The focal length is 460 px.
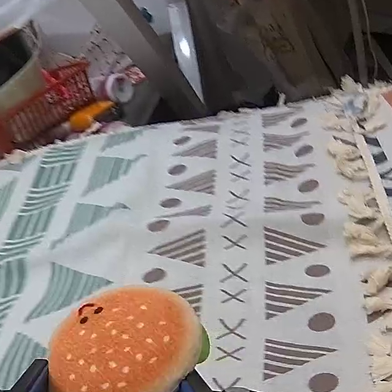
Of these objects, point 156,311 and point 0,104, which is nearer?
point 156,311

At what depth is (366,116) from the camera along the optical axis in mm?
420

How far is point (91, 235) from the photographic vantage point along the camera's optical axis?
0.39 m

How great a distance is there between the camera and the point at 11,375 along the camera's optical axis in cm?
28.4

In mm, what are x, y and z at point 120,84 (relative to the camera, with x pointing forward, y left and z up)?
(670, 108, 169)

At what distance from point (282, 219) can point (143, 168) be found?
16.5 cm

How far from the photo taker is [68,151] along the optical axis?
54.1 centimetres

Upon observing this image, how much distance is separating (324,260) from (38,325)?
0.703ft

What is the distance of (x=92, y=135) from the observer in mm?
571

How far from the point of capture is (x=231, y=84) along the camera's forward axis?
960mm

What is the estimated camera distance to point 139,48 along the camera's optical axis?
0.58 metres

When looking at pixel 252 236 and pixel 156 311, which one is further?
pixel 252 236

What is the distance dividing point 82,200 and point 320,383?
296mm

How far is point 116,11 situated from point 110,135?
0.494 feet

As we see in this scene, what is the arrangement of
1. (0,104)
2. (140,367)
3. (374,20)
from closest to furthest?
(140,367)
(0,104)
(374,20)

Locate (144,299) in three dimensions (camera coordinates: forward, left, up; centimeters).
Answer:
(13.2, 1.5, -3.0)

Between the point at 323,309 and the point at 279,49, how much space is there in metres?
0.56

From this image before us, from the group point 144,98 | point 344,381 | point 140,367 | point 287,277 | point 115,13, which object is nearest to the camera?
point 140,367

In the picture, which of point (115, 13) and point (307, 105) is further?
point (115, 13)

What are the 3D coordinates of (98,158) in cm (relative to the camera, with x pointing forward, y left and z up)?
(50.1, 10.7, 4.2)

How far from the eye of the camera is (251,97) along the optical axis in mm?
942

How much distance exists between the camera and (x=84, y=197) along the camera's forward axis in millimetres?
448

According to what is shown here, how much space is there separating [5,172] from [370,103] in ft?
1.43
